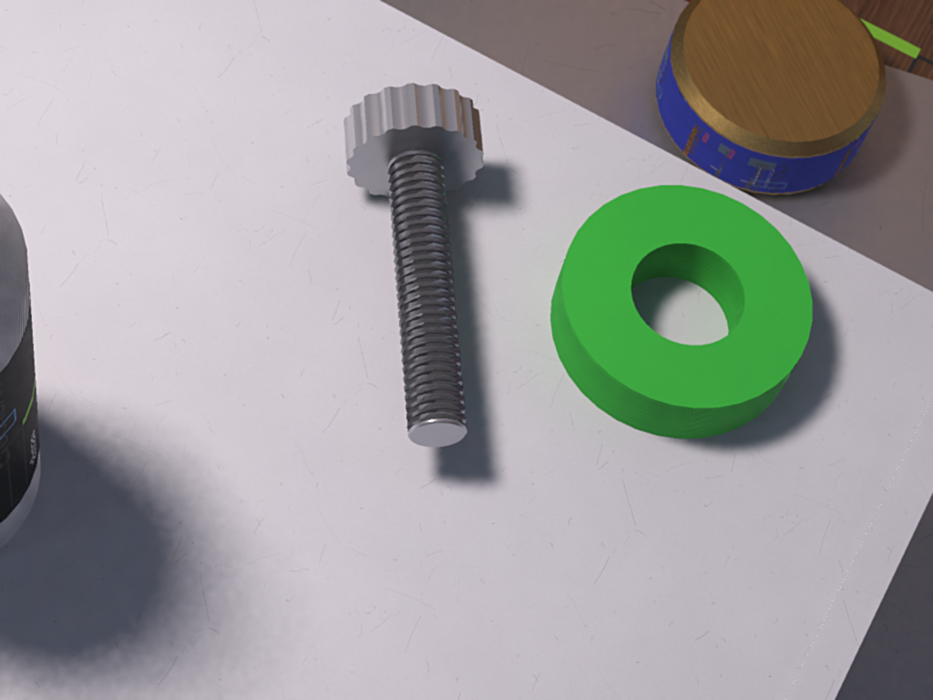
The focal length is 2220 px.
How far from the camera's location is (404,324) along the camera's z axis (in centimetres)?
58.8

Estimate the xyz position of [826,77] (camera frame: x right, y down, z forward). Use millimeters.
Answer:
(138, -104, 849)

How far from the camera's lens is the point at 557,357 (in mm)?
615

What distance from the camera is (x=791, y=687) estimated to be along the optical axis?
0.578m

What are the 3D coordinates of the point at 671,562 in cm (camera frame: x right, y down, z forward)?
(5.4, 5.7, 59.0)

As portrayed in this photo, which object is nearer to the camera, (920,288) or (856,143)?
(920,288)

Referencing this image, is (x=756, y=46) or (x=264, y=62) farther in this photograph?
(x=756, y=46)

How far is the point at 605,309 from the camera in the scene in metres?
0.602

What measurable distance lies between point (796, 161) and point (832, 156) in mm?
15

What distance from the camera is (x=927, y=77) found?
90.1 centimetres

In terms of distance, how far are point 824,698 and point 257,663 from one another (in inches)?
5.80

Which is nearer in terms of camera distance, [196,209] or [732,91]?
[196,209]

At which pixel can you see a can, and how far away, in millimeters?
[770,90], 842 millimeters

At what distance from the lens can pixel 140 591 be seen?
565 millimetres

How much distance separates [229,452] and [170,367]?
2.9 centimetres

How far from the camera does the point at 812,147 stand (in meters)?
0.835

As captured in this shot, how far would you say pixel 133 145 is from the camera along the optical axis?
627 mm

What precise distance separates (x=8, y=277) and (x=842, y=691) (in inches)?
15.52
